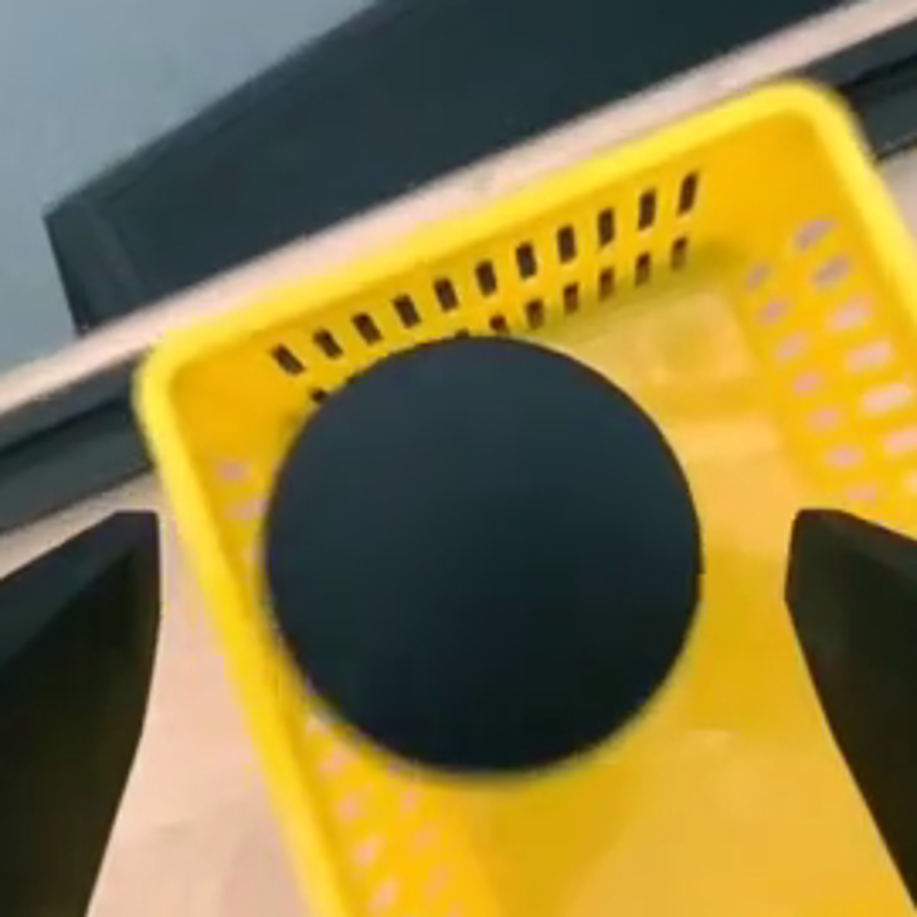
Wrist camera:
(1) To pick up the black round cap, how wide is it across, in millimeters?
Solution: 47 mm
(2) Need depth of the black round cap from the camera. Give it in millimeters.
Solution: 119 mm
